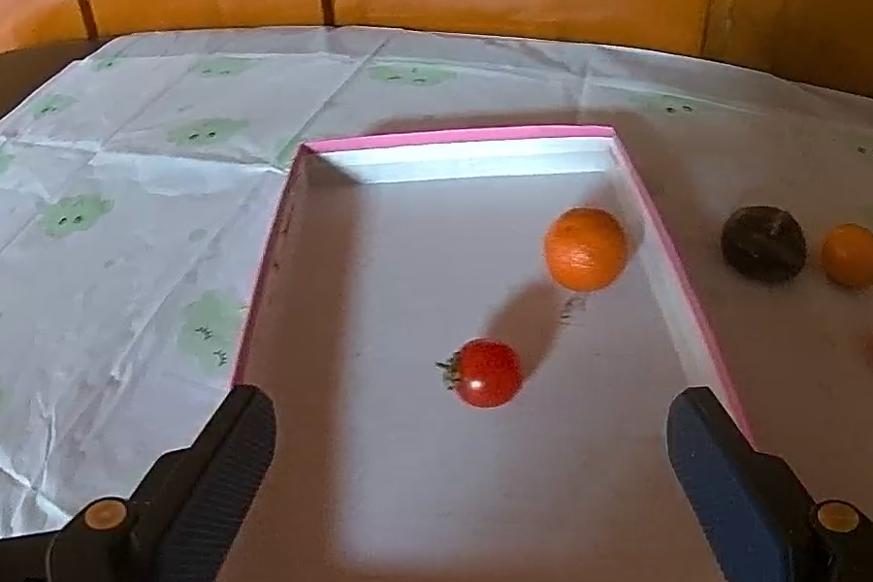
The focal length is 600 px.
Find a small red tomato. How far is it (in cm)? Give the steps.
Location: (489, 371)
Endpoints: (457, 395), (515, 351)
Size in pixels = √((515 - 457)² + (395 - 351)²) = 73 px
Real size ≈ 2.8 cm
Distance = focal length × real size / size in pixels = 600 × 2.8 / 73 = 23.0 cm
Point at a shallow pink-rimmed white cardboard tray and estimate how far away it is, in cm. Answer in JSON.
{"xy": [271, 289], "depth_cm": 26.2}
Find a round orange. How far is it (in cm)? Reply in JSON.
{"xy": [585, 248], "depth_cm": 26.0}
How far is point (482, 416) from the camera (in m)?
0.230
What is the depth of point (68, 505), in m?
0.189
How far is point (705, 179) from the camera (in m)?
0.356
